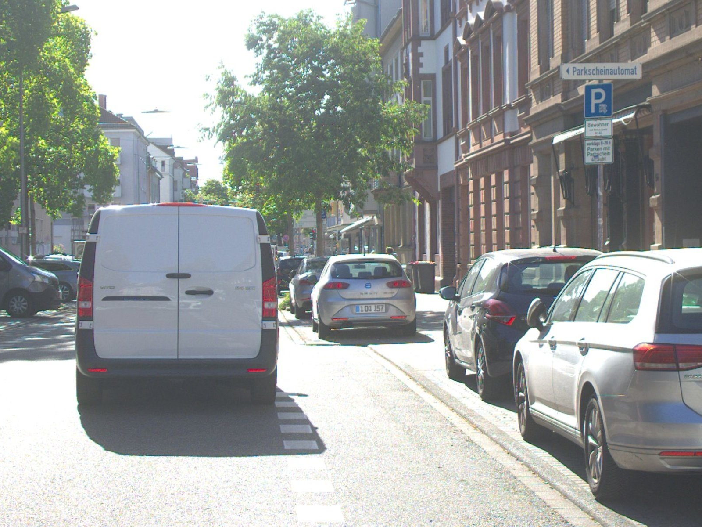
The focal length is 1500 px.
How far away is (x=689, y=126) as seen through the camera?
23757mm

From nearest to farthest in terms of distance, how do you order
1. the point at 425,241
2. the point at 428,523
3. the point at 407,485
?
the point at 428,523, the point at 407,485, the point at 425,241

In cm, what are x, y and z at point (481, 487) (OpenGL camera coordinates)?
(83, -142, -961)

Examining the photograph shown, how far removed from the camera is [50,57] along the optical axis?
41.1 metres

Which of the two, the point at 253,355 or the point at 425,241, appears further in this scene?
the point at 425,241

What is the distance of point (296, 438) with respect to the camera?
38.7 feet

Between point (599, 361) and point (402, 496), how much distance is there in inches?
56.4

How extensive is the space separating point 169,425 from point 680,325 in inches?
222

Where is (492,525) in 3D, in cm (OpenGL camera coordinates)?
(77, -142, -823)

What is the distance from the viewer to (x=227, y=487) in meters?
9.59

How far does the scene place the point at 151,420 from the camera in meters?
12.8

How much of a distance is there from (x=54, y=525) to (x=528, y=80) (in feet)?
99.6

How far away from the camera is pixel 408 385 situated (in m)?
16.6

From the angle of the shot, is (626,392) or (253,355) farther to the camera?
(253,355)

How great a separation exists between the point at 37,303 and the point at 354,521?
29.9 m

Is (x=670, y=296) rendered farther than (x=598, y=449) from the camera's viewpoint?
No

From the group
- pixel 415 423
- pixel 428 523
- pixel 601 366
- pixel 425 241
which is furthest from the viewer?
pixel 425 241

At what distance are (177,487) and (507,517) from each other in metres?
2.16

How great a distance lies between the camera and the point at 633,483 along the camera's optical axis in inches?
344

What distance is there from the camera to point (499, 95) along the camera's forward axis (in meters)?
41.0

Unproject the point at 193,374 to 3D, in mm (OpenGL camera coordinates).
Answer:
(-1368, -956, -13024)

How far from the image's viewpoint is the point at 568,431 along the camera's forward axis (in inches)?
402

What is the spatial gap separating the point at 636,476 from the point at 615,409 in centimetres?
44
